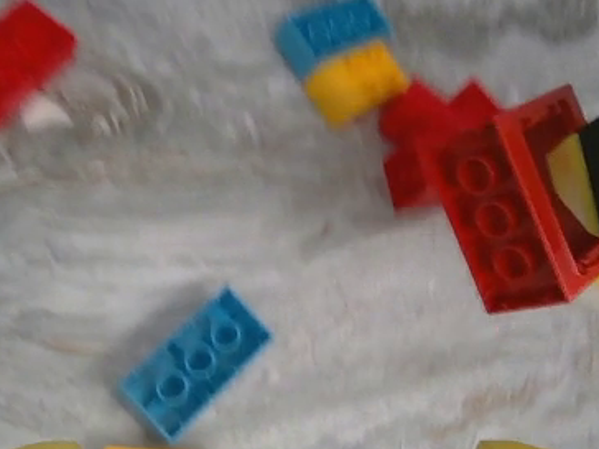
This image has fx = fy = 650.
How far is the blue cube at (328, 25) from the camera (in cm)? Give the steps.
Real span ≈ 3.0 cm
Endpoints: (318, 5), (341, 51)
Span in the image = √((341 − 318)² + (51 − 5)²) = 51 px
Distance = focal length × real span ÷ span in the image = 650 × 3.0 ÷ 51 = 38.2 cm
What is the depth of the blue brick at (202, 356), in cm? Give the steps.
Real span ≈ 6.5 cm
Endpoints: (141, 418), (249, 310)
Span in the image = √((249 − 141)² + (418 − 310)²) = 153 px
Distance = focal length × real span ÷ span in the image = 650 × 6.5 ÷ 153 = 27.6 cm
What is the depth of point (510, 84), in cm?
43.6
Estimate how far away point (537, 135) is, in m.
0.208
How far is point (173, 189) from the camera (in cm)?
31.6
